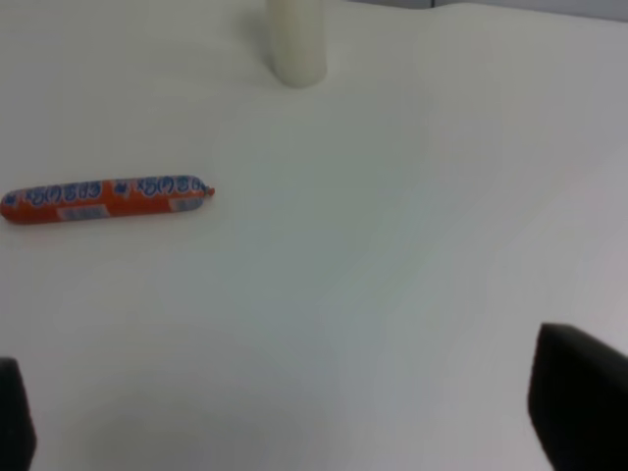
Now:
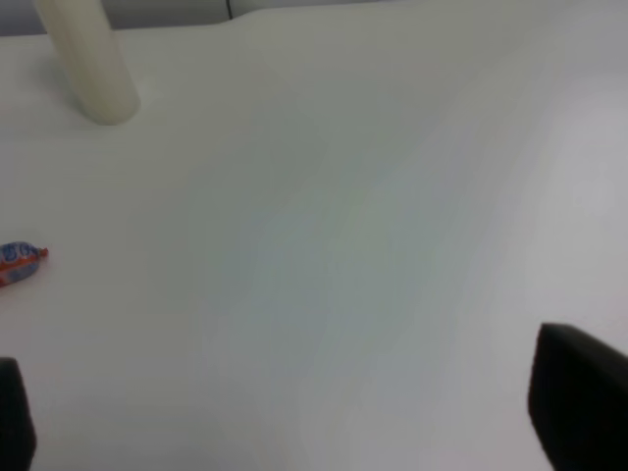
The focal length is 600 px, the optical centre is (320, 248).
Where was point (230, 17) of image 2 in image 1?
[431, 6]
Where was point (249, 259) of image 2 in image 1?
[394, 246]
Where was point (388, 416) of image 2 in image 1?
[498, 439]
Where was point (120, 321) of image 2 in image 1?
[262, 271]
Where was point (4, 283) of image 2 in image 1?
[171, 210]
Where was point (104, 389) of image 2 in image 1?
[234, 328]
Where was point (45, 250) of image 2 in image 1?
[212, 190]
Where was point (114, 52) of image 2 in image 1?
[317, 19]
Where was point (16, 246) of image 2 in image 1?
[189, 180]
